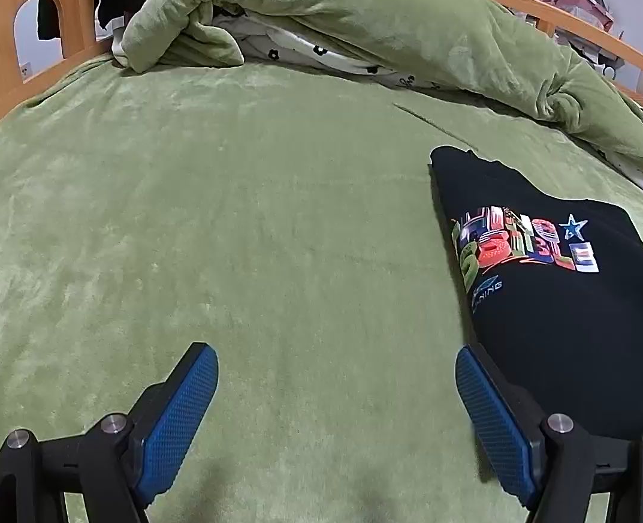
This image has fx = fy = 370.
Input: How far off is the spot at (235, 268) from whoever took this picture?
(a) 5.9 in
(b) 3.0 in
(c) 11.8 in
Output: (c)
Input: Does the gap between the lens and the spot at (304, 96) exceed 10 in?
(a) Yes
(b) No
Output: (a)
Input: How far from the camera would you say the spot at (160, 137) is?
(a) 31.0 in
(b) 17.5 in
Output: (b)
Input: Answer this for the image: the spot at (275, 501) closer to the camera than the spot at (516, 18)?
(a) No
(b) Yes
Output: (b)
